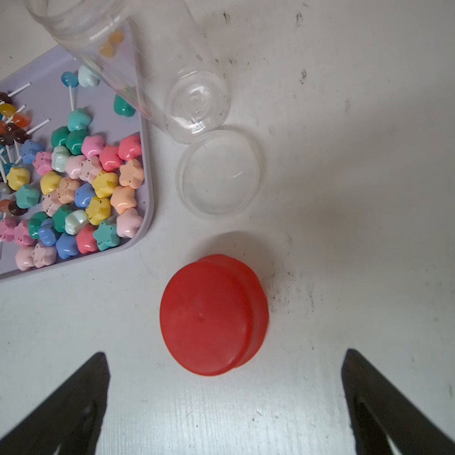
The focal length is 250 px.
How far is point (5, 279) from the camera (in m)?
0.25
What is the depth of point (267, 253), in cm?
18.0
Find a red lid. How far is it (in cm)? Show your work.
Pixel: (211, 315)
Opposite edges: (163, 337), (264, 293)
Apparent size = sqrt((264 - 163)^2 + (337 - 293)^2) = 110 px
Real size: about 7.2 cm
Depth = focal length * real size / apparent size = 250 * 7.2 / 110 = 16.4 cm
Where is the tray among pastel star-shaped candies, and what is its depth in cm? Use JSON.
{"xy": [85, 189], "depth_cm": 23.2}
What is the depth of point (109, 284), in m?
0.23
